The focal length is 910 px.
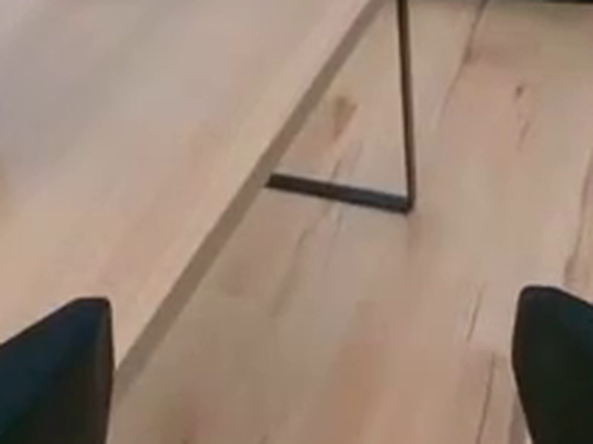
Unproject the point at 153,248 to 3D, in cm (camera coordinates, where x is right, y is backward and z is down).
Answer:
(-4.3, -27.2, 0.8)

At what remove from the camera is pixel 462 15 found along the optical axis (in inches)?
25.28

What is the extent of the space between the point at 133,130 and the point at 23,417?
0.250 m

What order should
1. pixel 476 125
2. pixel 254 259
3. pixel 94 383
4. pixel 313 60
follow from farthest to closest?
pixel 476 125 → pixel 254 259 → pixel 313 60 → pixel 94 383

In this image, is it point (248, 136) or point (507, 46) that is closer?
point (248, 136)

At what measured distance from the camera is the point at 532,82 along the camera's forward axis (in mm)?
571

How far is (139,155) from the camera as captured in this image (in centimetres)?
30.9

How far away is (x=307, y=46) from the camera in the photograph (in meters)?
0.350

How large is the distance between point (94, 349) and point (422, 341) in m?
0.344

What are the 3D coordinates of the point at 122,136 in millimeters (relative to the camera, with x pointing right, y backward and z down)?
(-62, -318, -30)

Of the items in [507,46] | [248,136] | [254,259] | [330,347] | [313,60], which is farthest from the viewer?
[507,46]

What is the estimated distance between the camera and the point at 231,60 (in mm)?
349

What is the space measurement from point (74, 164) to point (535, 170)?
0.288m

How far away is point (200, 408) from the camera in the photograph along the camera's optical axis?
409 millimetres

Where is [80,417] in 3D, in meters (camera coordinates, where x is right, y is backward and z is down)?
(-0.022, -0.091, 0.020)

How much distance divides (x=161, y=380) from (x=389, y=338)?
0.108m

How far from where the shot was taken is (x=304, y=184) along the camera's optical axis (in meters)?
0.519

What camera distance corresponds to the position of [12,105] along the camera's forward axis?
1.117 ft

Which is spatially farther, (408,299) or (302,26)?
(408,299)

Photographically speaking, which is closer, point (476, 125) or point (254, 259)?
point (254, 259)

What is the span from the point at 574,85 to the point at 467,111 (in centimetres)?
6.9

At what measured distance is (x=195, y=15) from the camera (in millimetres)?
379

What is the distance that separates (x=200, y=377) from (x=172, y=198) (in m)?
0.155
